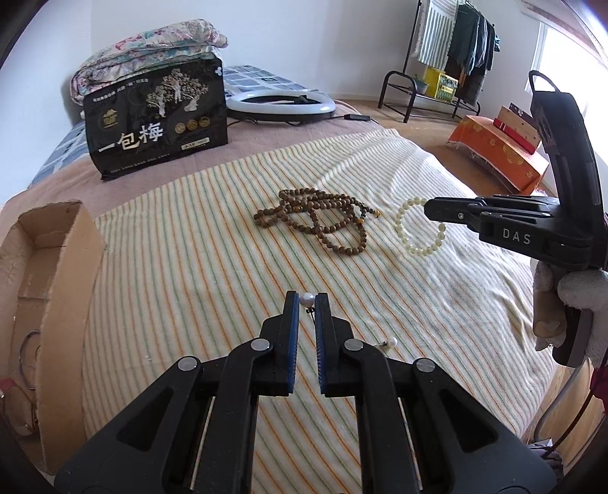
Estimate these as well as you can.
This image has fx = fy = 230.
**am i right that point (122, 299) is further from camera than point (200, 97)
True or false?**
false

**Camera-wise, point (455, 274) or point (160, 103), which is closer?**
point (455, 274)

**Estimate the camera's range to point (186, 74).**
25.1cm

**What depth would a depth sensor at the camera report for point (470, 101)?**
165.4cm

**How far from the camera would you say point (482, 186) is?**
108.7cm

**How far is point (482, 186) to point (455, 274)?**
129.7cm

